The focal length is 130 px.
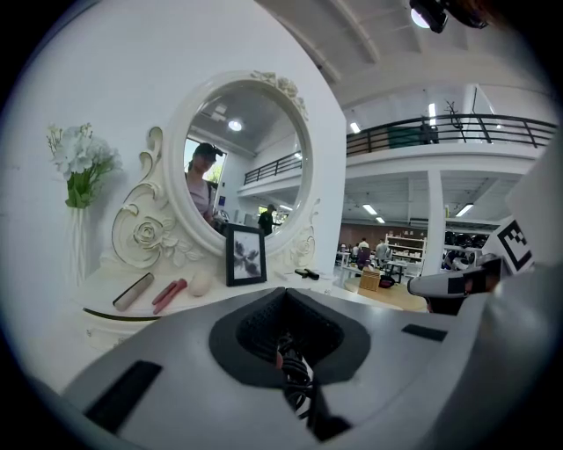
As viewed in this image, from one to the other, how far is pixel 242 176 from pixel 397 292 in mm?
1093

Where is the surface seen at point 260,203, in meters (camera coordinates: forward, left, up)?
(0.421, 0.072, 0.065)

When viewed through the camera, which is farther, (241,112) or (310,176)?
(310,176)

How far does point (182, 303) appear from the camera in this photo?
6.79 inches

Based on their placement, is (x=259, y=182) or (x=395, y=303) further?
(x=395, y=303)

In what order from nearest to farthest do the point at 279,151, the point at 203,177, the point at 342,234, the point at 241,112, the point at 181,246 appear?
the point at 181,246
the point at 203,177
the point at 241,112
the point at 279,151
the point at 342,234

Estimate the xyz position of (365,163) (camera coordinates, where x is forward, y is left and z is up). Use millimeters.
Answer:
(2638, -1909, 1409)

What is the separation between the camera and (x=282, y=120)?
1.500 ft

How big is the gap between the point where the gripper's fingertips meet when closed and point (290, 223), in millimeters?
384

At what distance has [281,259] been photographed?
469mm

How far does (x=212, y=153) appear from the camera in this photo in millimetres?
304

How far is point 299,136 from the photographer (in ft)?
1.698

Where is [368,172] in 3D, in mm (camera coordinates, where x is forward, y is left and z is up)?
(2606, -1927, 1158)

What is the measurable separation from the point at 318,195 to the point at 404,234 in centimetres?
536.2

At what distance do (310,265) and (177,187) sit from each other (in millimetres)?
550

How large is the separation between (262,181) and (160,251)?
0.345 metres

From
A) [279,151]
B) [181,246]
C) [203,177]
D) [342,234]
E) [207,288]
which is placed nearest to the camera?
[207,288]

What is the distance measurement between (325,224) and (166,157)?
26.32 inches

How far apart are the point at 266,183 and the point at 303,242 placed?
26.8 centimetres

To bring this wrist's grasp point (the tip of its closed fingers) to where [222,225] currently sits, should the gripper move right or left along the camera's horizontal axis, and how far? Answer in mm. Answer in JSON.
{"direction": "left", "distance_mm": 167}

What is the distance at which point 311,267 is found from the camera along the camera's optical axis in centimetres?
58.0

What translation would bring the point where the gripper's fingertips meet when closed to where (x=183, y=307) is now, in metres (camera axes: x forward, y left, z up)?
(0.057, 0.172, -0.085)

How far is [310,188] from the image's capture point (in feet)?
1.746

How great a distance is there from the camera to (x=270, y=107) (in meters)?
0.411

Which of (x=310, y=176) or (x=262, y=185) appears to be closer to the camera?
(x=262, y=185)

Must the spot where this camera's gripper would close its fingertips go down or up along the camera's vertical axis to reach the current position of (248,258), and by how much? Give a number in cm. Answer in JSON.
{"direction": "down", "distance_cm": 4.0}

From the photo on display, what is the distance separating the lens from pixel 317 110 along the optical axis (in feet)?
1.824
